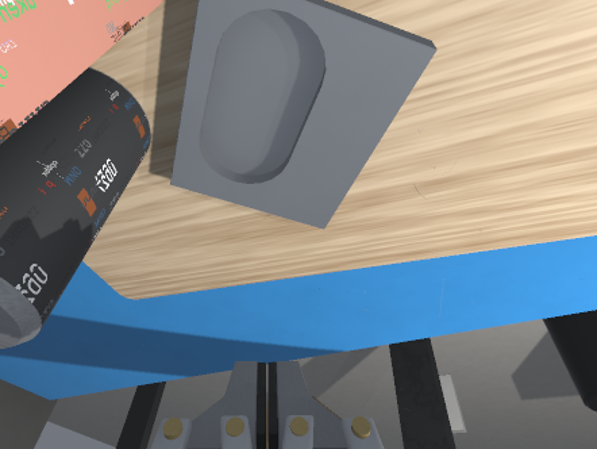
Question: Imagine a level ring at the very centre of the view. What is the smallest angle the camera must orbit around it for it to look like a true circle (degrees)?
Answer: 47

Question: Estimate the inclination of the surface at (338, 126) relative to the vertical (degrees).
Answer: 90

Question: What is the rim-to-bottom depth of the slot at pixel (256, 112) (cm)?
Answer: 0.8

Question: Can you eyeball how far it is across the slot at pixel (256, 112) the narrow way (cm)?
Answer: 5.1

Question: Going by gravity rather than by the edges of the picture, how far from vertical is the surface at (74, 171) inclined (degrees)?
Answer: 0

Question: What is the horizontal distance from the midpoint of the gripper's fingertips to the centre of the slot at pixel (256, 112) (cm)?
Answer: 3.1

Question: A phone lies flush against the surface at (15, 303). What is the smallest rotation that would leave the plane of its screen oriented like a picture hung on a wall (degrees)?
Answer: 44

